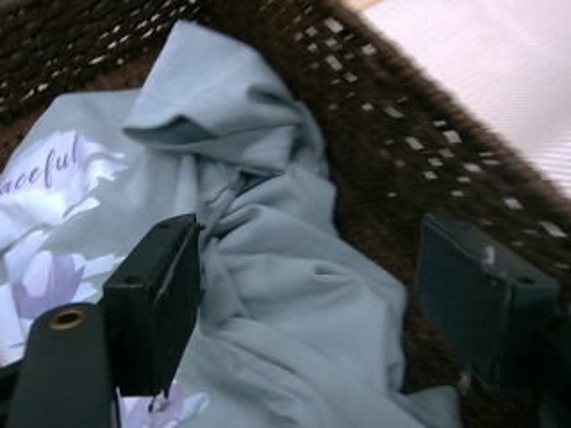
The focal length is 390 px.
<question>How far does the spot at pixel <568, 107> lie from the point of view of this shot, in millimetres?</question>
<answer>261 millimetres.</answer>
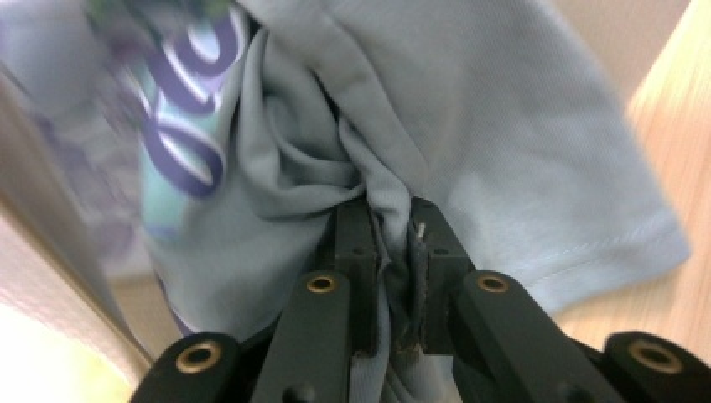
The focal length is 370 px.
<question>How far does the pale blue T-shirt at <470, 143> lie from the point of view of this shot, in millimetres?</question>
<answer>103 millimetres.</answer>
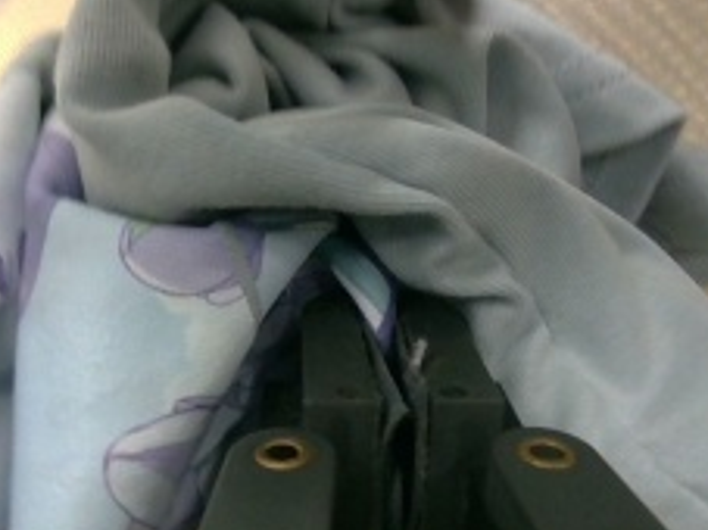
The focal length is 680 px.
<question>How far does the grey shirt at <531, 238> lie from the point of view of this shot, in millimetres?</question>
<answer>108 millimetres.</answer>
